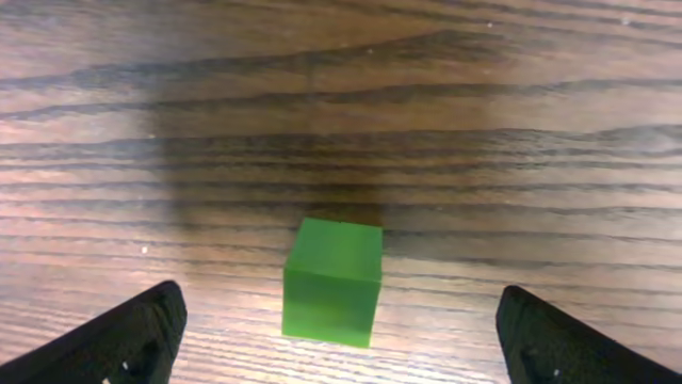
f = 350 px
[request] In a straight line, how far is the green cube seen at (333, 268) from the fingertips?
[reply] 1.2 centimetres.
